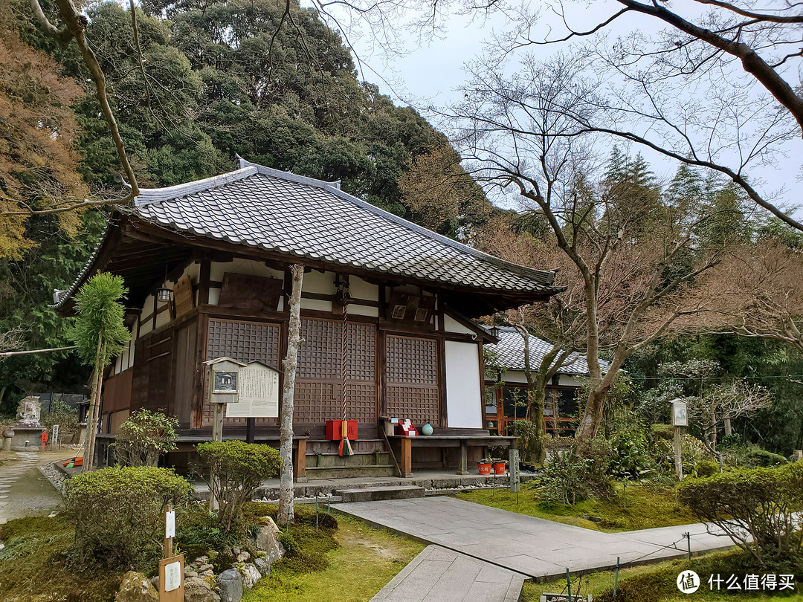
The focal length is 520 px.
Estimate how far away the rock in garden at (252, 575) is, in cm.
431.6
